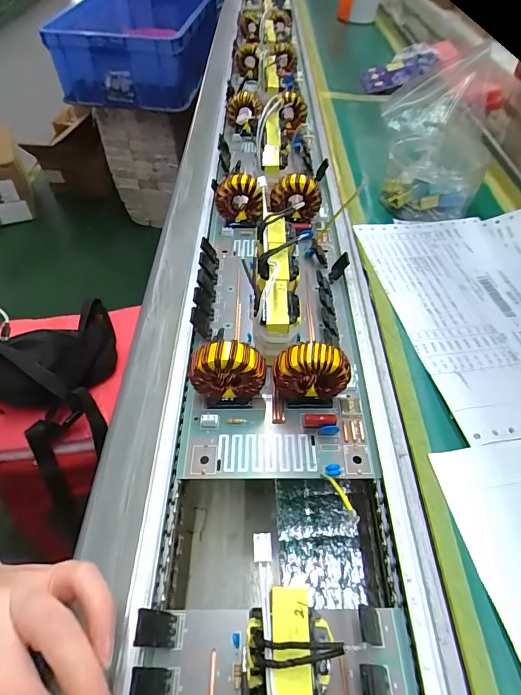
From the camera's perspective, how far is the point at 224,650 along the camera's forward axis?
210 millimetres

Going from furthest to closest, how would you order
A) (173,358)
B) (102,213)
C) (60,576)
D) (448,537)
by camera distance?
(102,213)
(173,358)
(448,537)
(60,576)

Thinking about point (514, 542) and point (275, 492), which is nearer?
point (514, 542)

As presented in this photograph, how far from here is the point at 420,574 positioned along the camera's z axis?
22.3 cm

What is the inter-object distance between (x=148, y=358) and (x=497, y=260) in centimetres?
32.9

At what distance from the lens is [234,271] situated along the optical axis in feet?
1.30

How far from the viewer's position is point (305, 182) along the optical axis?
411 millimetres

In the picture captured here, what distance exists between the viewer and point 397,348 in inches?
12.20

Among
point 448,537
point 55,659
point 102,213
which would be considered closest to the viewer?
point 55,659

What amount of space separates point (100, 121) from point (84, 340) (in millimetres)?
1150

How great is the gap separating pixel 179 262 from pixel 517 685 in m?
0.37

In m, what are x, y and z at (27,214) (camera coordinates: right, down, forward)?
(-0.969, -0.554, 1.705)

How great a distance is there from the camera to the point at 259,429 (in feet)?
0.95

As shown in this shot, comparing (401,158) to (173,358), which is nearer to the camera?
(173,358)

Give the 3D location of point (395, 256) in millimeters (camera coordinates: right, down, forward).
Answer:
(126, -86, 386)

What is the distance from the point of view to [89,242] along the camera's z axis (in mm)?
1936

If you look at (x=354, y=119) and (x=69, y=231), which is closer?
(x=354, y=119)

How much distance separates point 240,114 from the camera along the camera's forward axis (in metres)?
0.55

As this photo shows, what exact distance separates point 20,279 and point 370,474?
2185 millimetres

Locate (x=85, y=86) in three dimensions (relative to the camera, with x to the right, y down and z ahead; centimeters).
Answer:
(-53.8, -80.6, 126.7)

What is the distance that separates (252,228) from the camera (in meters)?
0.43

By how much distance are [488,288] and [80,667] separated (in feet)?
1.25

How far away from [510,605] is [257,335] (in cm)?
21.4
